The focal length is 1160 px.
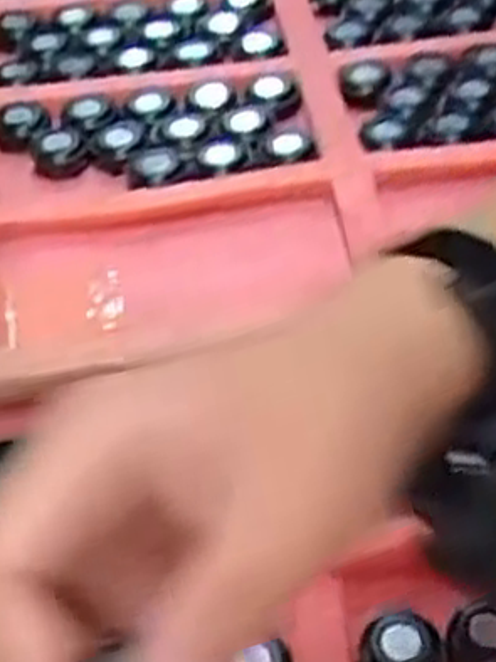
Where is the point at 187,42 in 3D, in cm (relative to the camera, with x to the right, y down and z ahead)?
(-3.3, -15.6, 66.2)

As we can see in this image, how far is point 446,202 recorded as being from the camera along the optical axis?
0.553 m

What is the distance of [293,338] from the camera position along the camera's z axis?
0.264m

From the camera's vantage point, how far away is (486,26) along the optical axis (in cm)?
66.7

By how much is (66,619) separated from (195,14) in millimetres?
527

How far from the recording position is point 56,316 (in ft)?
1.686

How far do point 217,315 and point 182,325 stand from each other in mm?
16

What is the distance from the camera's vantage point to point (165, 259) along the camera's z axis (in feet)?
1.791

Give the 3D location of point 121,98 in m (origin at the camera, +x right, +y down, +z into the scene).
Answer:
(-0.066, -0.121, 0.631)

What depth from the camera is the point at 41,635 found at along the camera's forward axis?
0.215 meters

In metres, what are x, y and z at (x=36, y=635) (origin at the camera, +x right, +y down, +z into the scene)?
(-0.040, 0.058, 0.215)

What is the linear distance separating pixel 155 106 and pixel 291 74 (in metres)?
0.076

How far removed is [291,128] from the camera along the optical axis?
23.32 inches

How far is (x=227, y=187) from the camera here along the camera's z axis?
22.29 inches

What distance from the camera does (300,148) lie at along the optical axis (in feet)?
1.899
